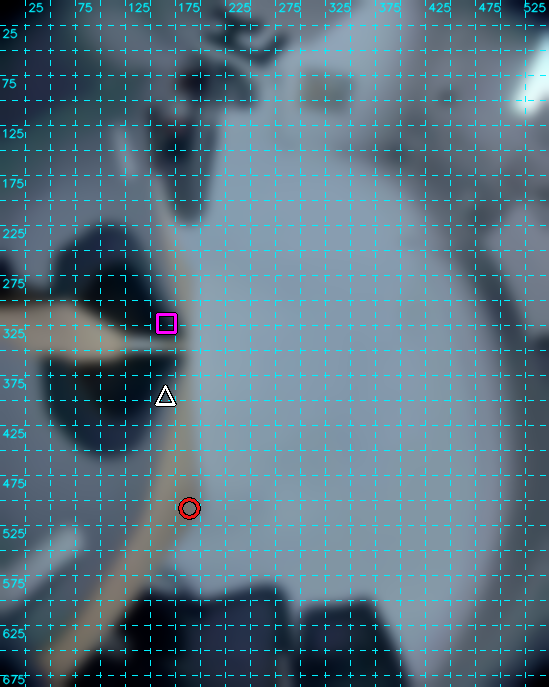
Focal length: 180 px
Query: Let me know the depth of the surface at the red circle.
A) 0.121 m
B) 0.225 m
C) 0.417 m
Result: C
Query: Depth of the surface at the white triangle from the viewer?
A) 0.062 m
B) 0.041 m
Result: A
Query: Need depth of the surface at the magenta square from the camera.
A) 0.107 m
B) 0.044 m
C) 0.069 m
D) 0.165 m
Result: C
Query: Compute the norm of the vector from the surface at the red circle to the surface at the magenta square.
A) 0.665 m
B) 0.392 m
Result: A
